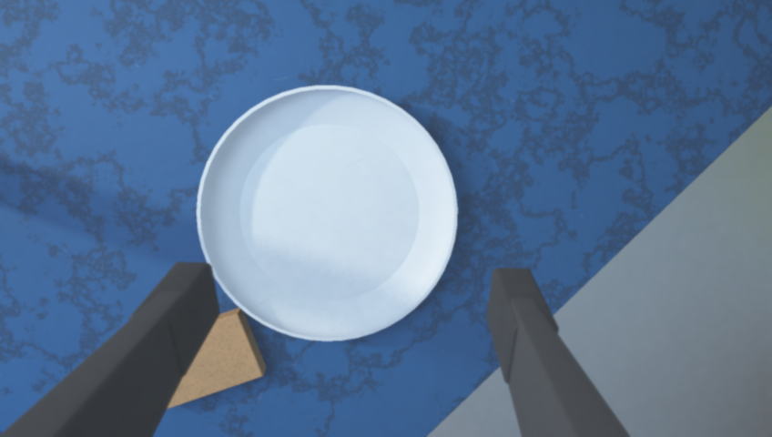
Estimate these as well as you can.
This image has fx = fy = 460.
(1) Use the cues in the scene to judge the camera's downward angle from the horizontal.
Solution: 79°.
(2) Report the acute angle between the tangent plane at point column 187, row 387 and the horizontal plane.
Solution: 0°.
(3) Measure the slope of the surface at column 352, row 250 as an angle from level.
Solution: 0°.
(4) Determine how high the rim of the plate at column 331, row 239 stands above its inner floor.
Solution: 0.024 metres.
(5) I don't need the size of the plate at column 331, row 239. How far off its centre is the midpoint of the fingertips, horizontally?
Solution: 0.038 metres.
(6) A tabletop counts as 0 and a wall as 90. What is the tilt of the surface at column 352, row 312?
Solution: 24°.
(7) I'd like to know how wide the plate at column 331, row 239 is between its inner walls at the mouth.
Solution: 0.237 metres.
